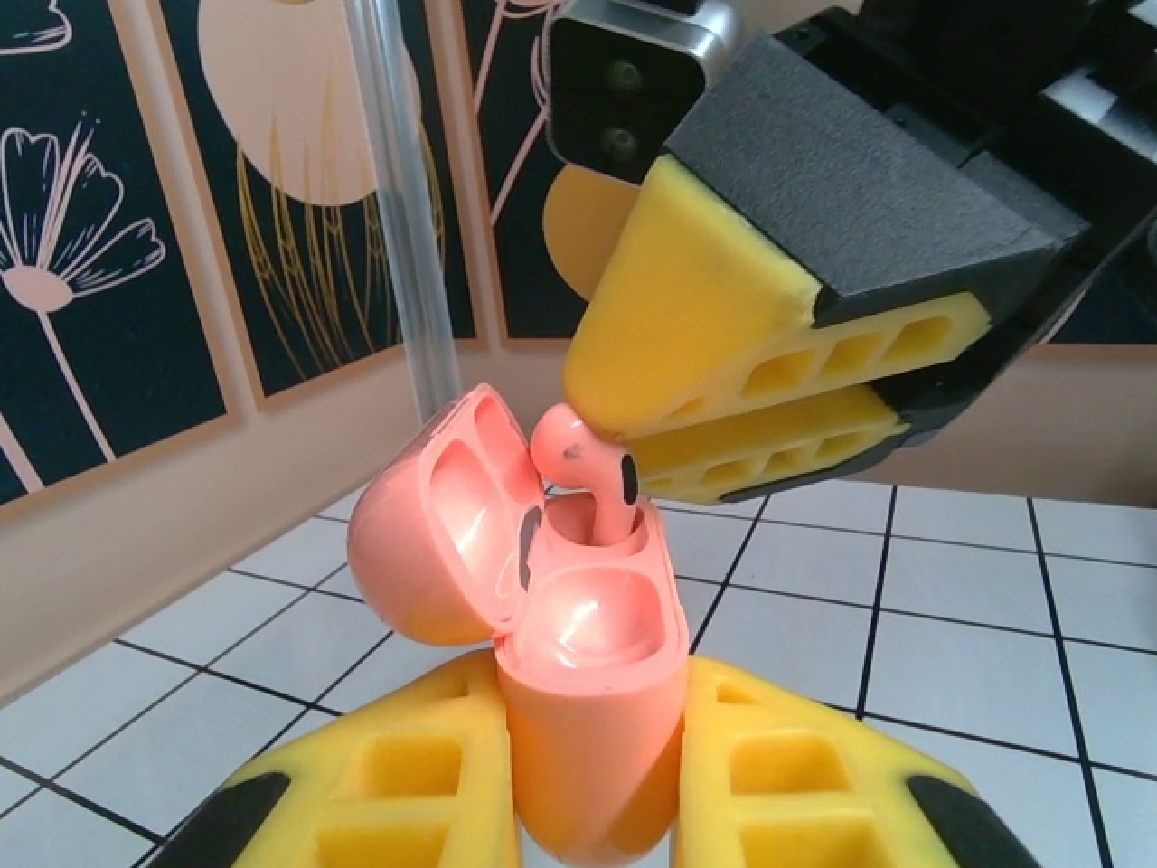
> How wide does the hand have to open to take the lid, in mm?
22
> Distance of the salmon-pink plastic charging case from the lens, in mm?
82
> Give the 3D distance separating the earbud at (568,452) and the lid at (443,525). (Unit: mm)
34
